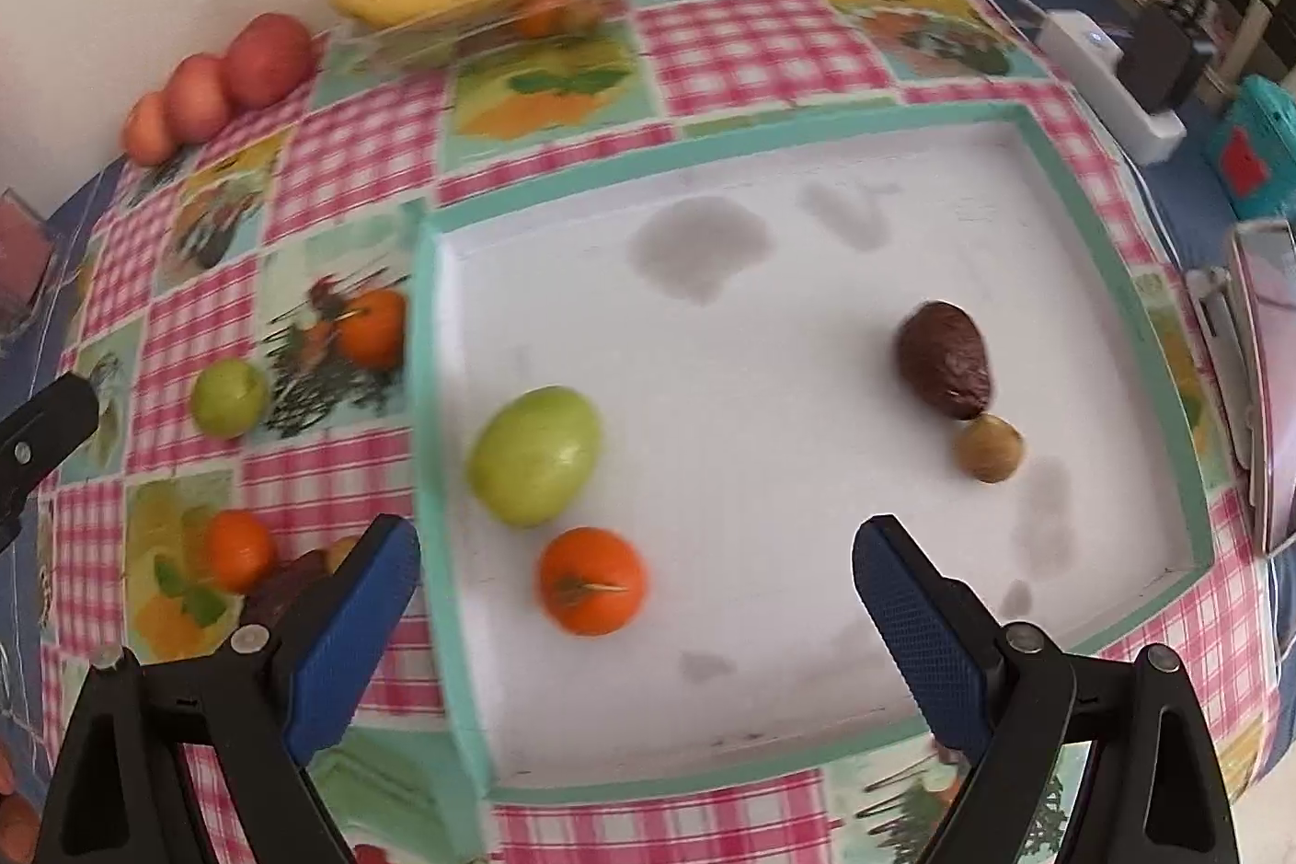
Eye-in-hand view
Input: If the green fruit seen at x=534, y=453 had been mistakenly moved to exactly where the small brown fruit seen at x=990, y=448 is, which way would it need to go back in the image, left or right?
[1] right
[2] left
Output: 2
Input: If the robot shifts sideways to the camera's left, does it go toward or away from the dark wrinkled fruit seen at x=938, y=344?
[1] toward
[2] away from
Output: 2
Input: In a top-bottom mirrored copy of this photo, which side shows the dark wrinkled fruit seen at x=938, y=344, left or right?
[1] right
[2] left
Output: 1
